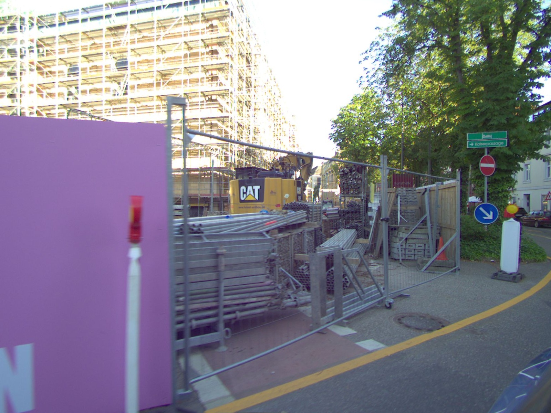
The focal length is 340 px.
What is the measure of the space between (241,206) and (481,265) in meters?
8.08

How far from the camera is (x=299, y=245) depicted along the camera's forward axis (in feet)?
22.6

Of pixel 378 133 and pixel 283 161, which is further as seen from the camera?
pixel 378 133

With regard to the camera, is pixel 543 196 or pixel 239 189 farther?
pixel 543 196

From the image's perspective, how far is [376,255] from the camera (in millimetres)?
9776

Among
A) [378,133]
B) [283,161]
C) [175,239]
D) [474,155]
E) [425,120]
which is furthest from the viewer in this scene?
[378,133]

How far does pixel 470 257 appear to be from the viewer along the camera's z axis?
10.00 meters

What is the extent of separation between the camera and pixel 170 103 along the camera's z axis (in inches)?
95.9

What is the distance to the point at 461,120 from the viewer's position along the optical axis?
38.5 feet

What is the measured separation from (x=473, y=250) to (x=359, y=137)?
21930 millimetres

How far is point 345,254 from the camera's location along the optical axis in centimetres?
707

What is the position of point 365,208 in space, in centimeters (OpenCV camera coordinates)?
(366, 9, 1433)

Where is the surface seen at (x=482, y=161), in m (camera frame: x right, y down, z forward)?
(5.86, -1.24, 10.08)

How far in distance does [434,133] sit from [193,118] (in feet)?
80.4

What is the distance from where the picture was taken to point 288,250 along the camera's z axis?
20.7 feet

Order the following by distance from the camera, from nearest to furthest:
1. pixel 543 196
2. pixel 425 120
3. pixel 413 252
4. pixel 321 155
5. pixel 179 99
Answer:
pixel 179 99 < pixel 321 155 < pixel 413 252 < pixel 425 120 < pixel 543 196

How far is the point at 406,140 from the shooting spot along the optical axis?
27.8 m

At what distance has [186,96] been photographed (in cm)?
247

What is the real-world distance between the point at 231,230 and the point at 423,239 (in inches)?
255

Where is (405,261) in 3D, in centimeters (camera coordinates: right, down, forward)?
(324, 133, 879)

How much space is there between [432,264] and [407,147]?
72.5 ft

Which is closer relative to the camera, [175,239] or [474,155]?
[175,239]

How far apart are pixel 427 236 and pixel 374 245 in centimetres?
252
